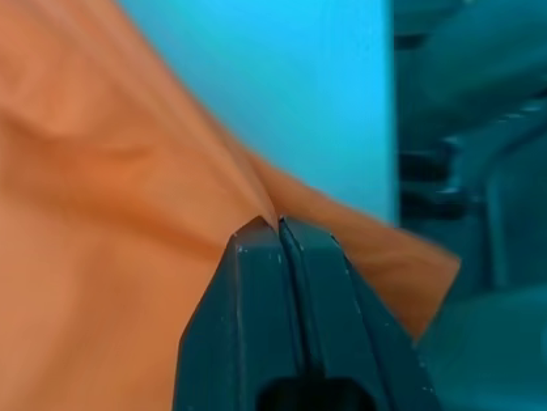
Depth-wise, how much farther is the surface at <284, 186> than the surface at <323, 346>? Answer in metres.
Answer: 0.036 m.
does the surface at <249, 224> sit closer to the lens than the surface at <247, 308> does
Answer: No.
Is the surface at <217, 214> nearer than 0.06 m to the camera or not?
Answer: No.
